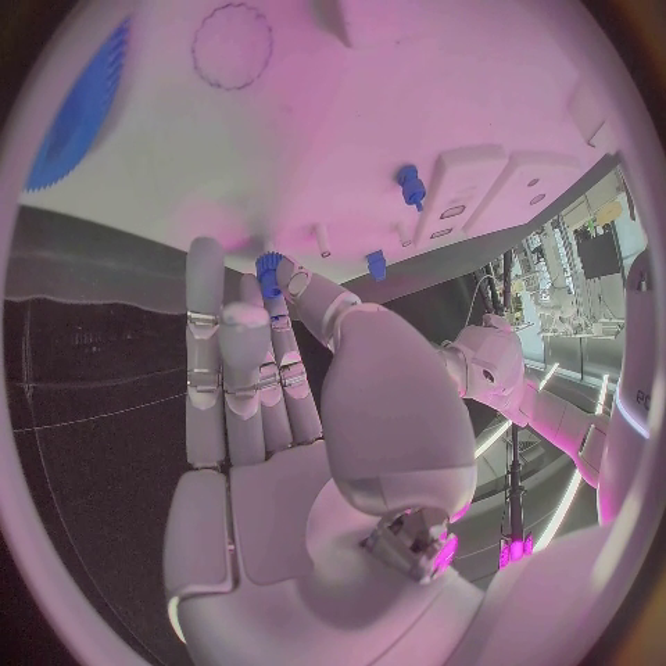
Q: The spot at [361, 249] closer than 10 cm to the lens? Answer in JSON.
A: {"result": false}
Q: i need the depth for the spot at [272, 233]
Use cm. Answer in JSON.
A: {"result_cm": 11.8}
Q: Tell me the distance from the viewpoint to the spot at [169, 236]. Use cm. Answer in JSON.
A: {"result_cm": 7.9}
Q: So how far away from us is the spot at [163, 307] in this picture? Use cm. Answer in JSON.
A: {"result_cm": 15.1}
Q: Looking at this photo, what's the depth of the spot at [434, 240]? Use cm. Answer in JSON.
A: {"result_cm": 18.4}
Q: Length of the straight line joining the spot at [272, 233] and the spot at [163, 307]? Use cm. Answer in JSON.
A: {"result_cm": 14.3}
